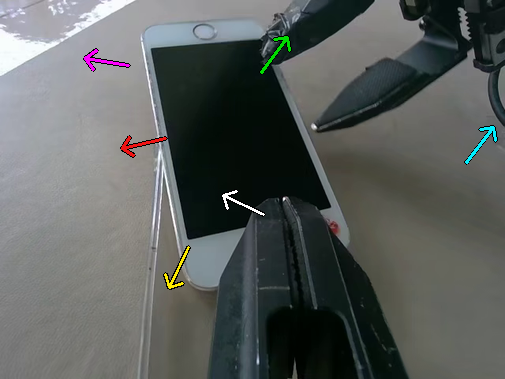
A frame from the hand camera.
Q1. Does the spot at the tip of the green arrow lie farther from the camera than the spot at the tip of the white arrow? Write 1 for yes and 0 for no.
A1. 1

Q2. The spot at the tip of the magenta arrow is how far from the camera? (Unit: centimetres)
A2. approx. 16.2 centimeters

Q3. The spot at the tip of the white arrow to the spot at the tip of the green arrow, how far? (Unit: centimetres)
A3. approx. 7.4 centimeters

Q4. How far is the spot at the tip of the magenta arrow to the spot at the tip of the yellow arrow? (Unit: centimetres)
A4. approx. 13.3 centimeters

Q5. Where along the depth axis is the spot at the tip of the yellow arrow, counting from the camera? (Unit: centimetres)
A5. approx. 9.9 centimeters

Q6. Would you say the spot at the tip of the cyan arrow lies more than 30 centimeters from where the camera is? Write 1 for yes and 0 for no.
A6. 0

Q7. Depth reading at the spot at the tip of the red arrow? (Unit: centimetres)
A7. approx. 13.0 centimeters

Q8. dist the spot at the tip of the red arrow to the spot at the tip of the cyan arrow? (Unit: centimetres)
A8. approx. 20.7 centimeters

